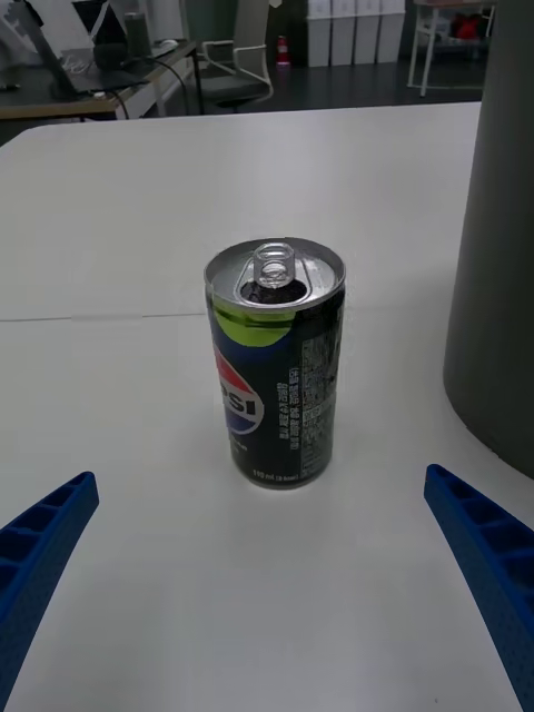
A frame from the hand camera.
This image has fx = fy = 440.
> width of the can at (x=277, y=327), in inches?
1.9 inches
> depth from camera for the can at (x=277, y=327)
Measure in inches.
5.9 inches
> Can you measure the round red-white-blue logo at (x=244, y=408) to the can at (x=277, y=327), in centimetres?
4.5 centimetres
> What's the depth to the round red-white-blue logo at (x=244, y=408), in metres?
0.179 metres
